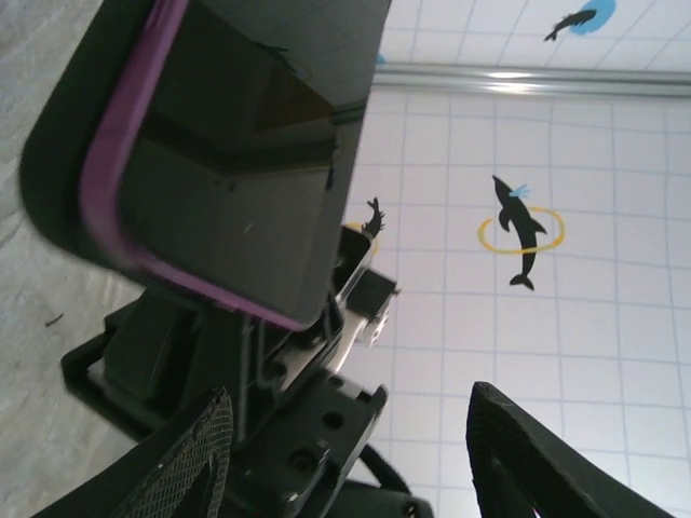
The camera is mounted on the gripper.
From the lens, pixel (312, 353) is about 14.3 centimeters away.
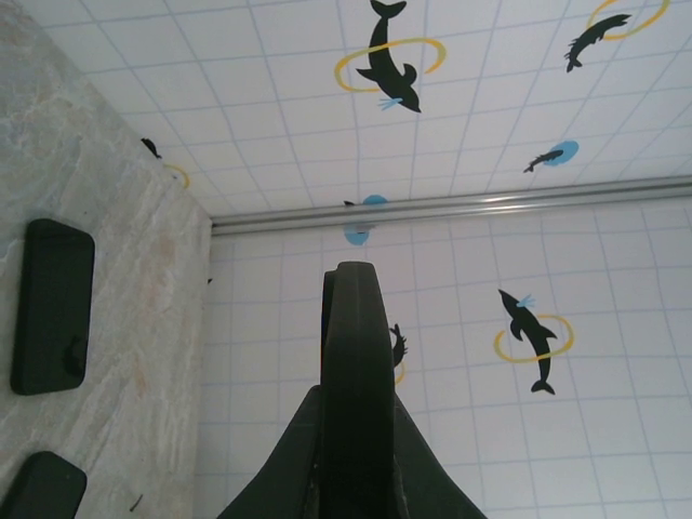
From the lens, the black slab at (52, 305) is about 37.1 centimeters away.
